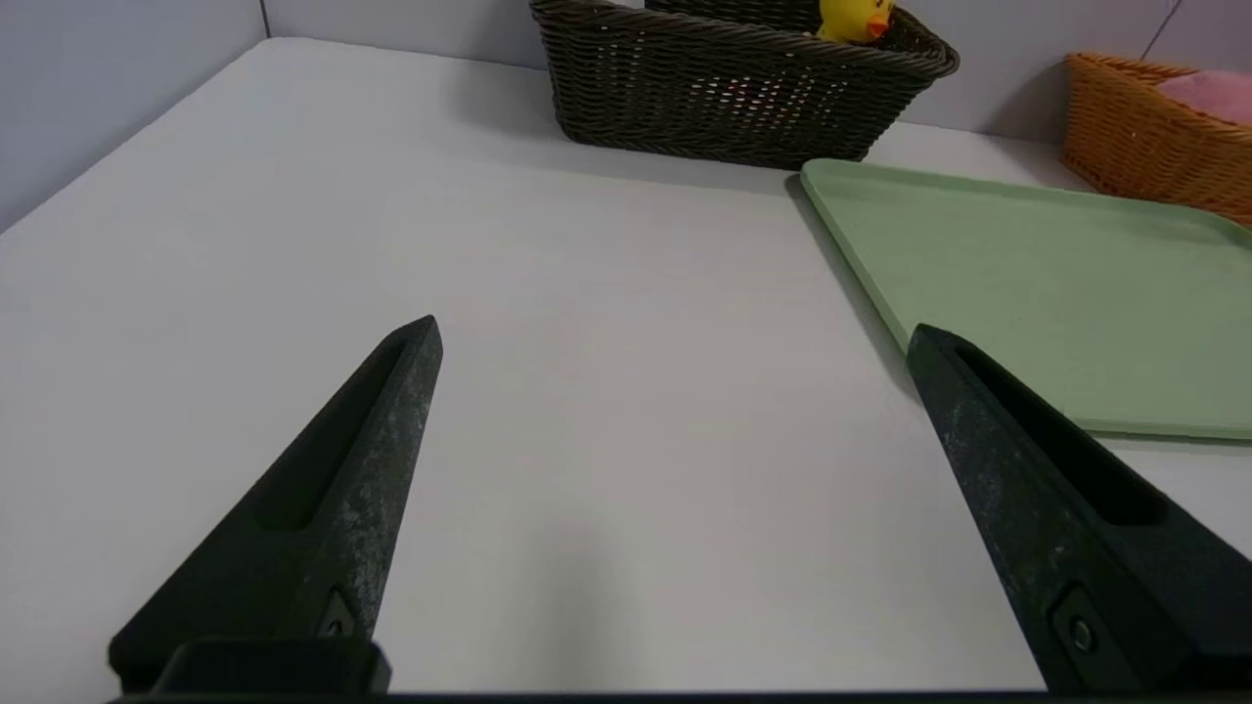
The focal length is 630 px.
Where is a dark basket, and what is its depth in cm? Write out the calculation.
Position in the image: (734, 93)
Edges: (551, 85), (930, 85)
Size in the image = 930 − 551 = 379 px
Actual size ≈ 25.6 cm
Depth = focal length × actual size / size in the image = 630 × 25.6 / 379 = 42.6 cm
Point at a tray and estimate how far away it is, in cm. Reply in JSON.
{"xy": [1027, 284], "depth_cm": 39.1}
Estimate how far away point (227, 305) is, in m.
0.272
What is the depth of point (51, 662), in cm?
16.0
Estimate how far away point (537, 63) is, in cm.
58.4
